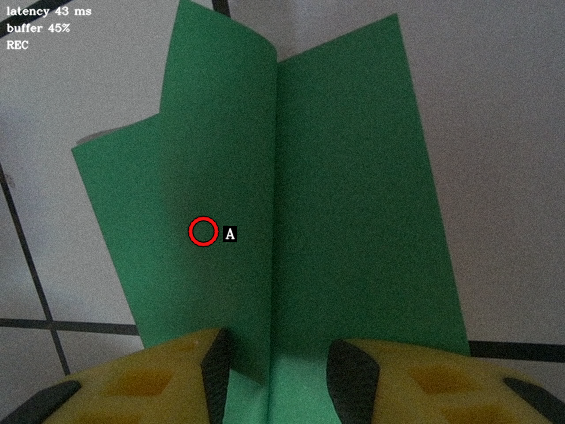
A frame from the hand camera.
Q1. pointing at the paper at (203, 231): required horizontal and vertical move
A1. left 0.022 meters, up 0.030 meters

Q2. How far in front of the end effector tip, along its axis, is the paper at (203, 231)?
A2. 0.007 meters

